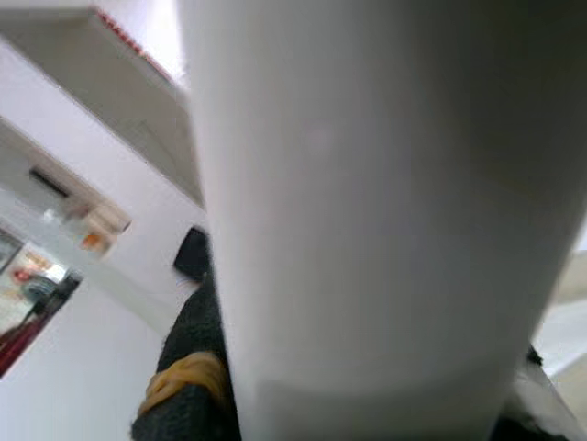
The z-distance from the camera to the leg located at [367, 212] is 5.2 cm.
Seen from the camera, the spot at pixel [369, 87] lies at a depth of 4.9 cm.
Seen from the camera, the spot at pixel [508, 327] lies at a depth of 6.2 cm.
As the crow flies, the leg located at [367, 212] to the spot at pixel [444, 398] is 3.7 cm.
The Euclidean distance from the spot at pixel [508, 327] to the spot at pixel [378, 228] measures 3.0 cm.
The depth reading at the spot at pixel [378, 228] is 5.2 cm.
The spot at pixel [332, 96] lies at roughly 4.9 cm from the camera.
